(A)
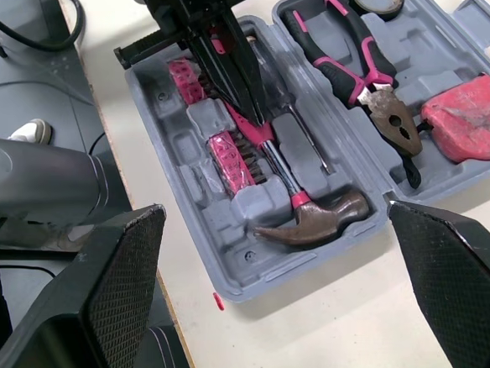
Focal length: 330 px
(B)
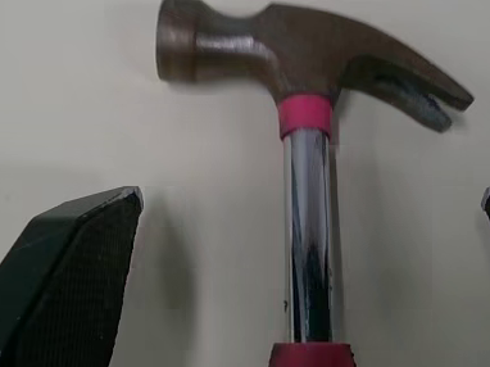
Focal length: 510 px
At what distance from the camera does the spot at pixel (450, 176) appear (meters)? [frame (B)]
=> ~0.118 meters.
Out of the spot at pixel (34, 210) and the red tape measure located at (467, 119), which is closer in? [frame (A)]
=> The red tape measure located at (467, 119).
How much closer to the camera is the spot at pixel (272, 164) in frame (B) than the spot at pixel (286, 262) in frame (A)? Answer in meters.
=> 0.082 meters.
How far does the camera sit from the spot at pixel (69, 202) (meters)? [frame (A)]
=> ~0.394 meters.
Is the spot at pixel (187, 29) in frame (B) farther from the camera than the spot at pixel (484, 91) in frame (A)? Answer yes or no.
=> No.
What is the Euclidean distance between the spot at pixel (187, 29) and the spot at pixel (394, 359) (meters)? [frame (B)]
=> ~0.083 meters.
